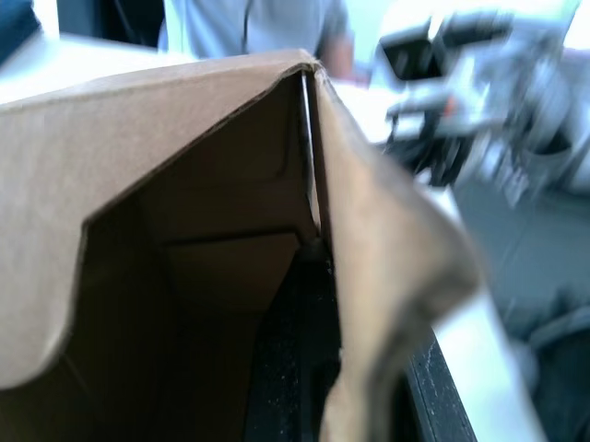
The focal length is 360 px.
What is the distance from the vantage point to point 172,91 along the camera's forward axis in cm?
5.4

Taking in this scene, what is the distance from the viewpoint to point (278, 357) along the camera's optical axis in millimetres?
61

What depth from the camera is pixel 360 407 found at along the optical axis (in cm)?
5.9

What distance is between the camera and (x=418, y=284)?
0.048 m

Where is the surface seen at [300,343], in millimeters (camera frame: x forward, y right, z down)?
(63, 1, 21)

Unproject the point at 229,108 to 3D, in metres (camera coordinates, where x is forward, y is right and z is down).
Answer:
(0.054, -0.010, -0.017)

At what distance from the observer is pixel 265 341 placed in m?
0.062

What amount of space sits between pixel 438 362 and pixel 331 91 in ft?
0.166

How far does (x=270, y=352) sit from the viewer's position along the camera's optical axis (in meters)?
0.061

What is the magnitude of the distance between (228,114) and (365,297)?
0.114 feet

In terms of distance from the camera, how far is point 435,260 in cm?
4.7

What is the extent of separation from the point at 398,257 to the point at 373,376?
21 millimetres

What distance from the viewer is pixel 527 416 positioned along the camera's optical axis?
0.276 meters

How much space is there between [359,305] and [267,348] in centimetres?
1.7

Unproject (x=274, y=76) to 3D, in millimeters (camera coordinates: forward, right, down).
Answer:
(57, -3, -23)

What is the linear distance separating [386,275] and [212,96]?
0.120 ft

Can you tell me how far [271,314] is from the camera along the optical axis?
0.216 feet
